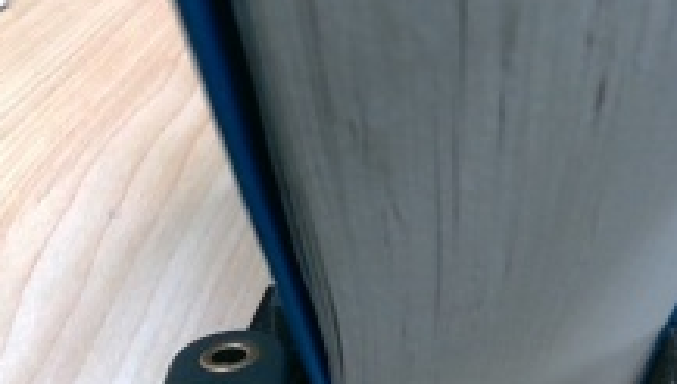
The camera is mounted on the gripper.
book position in the image: [516, 204]
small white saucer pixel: Small white saucer not visible
pixel [375, 241] ↔ pixel [591, 279] distance: 0.8 inches
